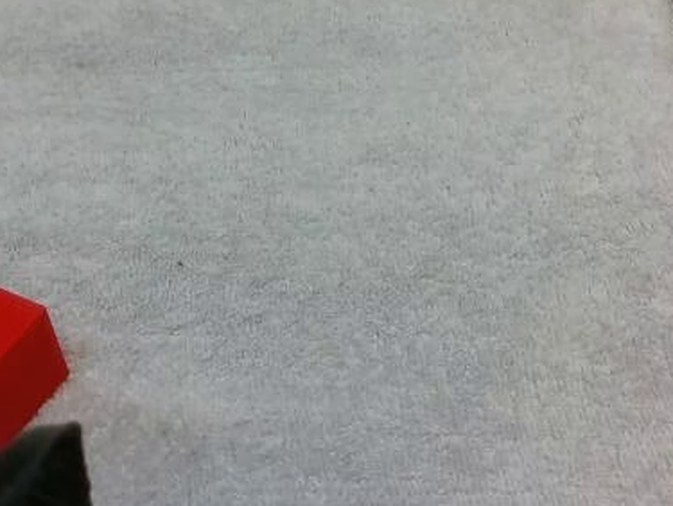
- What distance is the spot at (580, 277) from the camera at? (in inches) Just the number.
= 17.1
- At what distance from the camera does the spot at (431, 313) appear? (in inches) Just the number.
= 16.7
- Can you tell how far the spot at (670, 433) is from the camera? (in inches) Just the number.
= 14.9
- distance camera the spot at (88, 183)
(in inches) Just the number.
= 19.0
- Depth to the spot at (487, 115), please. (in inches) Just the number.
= 20.0
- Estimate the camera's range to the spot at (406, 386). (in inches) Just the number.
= 15.7
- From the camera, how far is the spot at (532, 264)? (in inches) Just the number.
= 17.3
